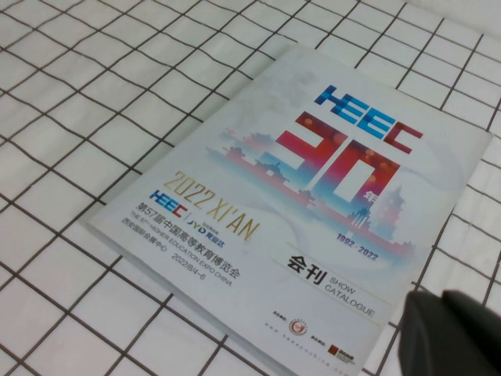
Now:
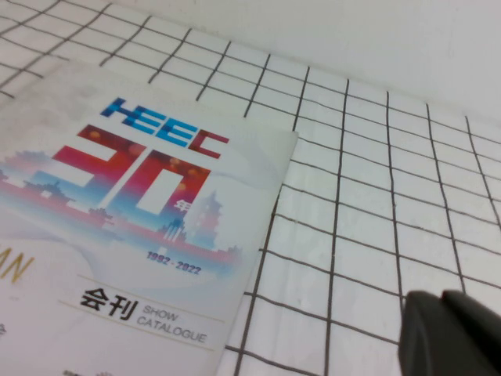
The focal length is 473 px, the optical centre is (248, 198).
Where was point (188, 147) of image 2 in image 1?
[383, 139]
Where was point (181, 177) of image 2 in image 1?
[373, 169]
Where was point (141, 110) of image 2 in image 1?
[348, 99]
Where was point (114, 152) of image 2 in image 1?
[322, 139]
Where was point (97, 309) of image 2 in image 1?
[298, 271]
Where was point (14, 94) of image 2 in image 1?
[250, 75]
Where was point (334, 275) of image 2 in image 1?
[494, 282]
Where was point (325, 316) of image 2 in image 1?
hidden
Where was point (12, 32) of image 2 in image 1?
[249, 9]
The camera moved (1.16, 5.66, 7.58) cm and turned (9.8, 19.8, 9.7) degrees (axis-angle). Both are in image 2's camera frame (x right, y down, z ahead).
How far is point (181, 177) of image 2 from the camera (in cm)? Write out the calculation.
Match in image 1: (373, 169)
Lens distortion: small
Corrected for the turn = (373, 169) rotated by (-9.8, -19.8, -9.7) degrees = (207, 244)
Shift in y = 244 - 177 = 67 px
Pixels from centre = 244 - 198 = 46 px
Depth = (focal length · move down - pixels from centre · move ahead) / shift = (473 · 5.66 - 46 · 7.58) / 67 = (2677.18 - 348.68) / 67 = 2328.5 / 67 = 34.8 cm
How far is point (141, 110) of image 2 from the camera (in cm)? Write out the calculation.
Match in image 1: (348, 99)
Lens distortion: small
Corrected for the turn = (348, 99) rotated by (-9.8, -19.8, -9.7) degrees = (172, 181)
Shift in y = 181 - 110 = 71 px
Pixels from centre = 181 - 198 = -17 px
Depth = (focal length · move down - pixels from centre · move ahead) / shift = (473 · 5.66 - (-17) · 7.58) / 71 = (2677.18 - (-128.86)) / 71 = 2806.04 / 71 = 39.5 cm
